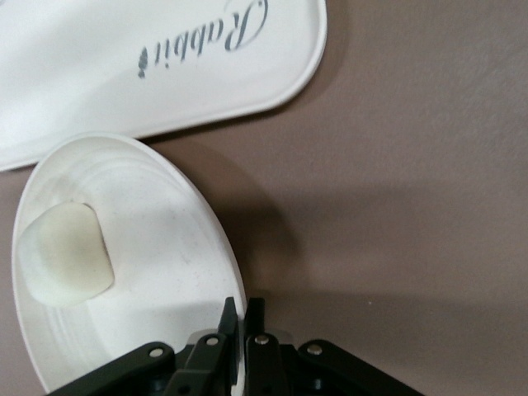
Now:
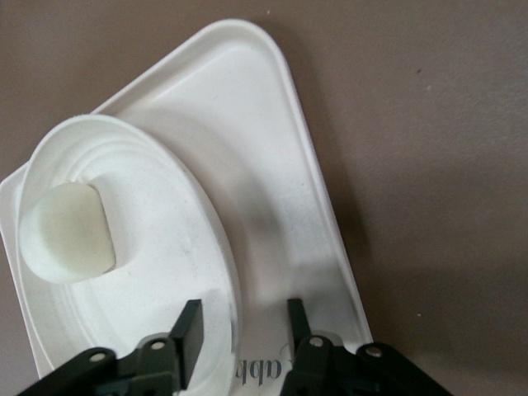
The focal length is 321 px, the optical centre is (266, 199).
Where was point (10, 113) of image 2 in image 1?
out of view
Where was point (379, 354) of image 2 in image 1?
on the gripper
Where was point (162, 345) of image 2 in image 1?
on the gripper
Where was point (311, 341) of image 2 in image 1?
on the gripper
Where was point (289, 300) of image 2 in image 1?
on the gripper
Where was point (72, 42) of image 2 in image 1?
out of view
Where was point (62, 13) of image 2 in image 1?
out of view
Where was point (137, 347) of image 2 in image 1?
on the gripper
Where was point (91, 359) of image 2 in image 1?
on the gripper
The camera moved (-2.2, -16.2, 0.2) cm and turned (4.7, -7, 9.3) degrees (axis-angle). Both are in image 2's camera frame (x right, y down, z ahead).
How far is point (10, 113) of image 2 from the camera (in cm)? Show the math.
Match in image 1: out of view, so can't triangulate
Depth: about 29.1 cm
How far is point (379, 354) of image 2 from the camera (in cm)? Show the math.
Match in image 1: it moves with the camera, so can't triangulate
Depth: about 10.4 cm
